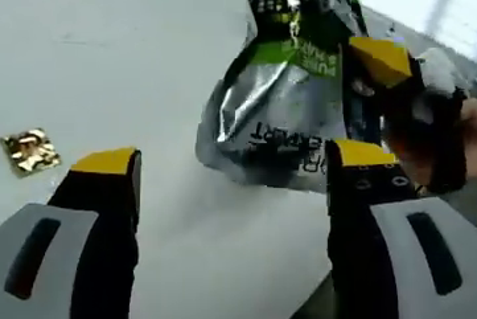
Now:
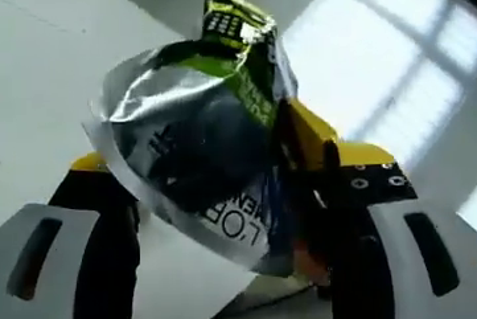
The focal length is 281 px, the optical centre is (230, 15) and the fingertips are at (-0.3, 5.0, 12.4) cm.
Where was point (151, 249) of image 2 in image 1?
[259, 214]
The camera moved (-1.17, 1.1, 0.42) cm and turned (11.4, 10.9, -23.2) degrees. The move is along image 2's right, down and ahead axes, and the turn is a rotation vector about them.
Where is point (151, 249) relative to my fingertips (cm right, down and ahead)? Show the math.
Same point in image 1: (259, 214)
Lens distortion: too large to triangulate
Depth ≈ 23.6 cm
Right of the camera ≈ -9.4 cm
Down from the camera ≈ 27.7 cm
Offset = (right, down, depth) − fingertips = (-9.4, 27.7, 23.6) − (-0.3, 5.0, 12.4) = (-9.1, 22.7, 11.2) cm
Between the fingers? no
